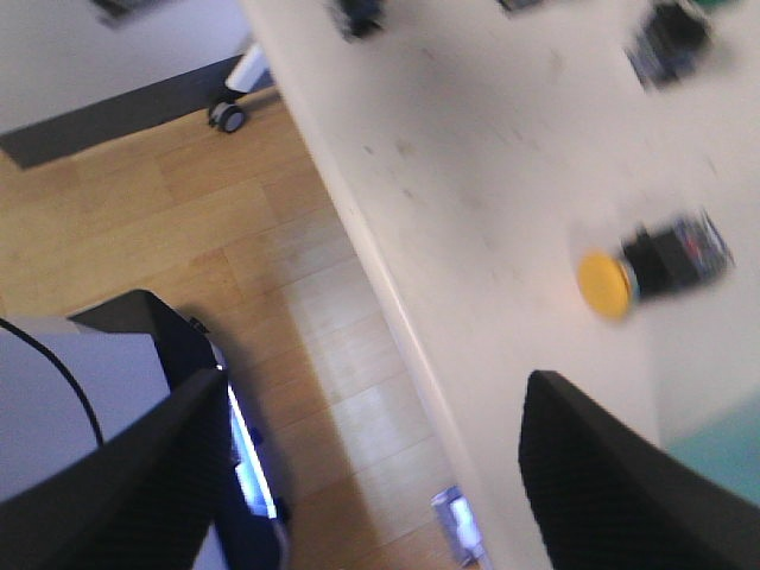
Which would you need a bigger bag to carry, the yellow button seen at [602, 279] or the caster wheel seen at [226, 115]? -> The caster wheel
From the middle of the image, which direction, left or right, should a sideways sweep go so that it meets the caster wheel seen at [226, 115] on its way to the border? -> Left
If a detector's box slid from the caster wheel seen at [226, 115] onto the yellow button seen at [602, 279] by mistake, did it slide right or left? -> Right
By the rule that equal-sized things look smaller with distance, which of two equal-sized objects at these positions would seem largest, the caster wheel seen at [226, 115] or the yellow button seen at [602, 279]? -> The yellow button
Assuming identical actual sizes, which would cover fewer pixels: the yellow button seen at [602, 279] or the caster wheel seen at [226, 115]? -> The caster wheel
